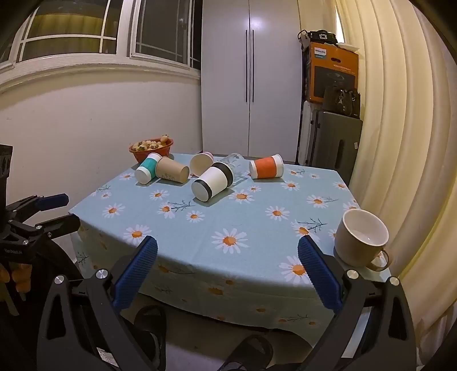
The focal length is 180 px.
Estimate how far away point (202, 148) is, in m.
1.958
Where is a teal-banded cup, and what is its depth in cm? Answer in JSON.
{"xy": [147, 170], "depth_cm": 48.4}
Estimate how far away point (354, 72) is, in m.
0.883
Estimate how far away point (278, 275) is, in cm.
23.7
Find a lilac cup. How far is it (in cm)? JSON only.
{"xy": [201, 163], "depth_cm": 52.2}
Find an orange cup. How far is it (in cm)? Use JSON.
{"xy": [266, 166], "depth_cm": 49.6}
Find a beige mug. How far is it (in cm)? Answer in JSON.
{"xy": [360, 241], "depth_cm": 19.4}
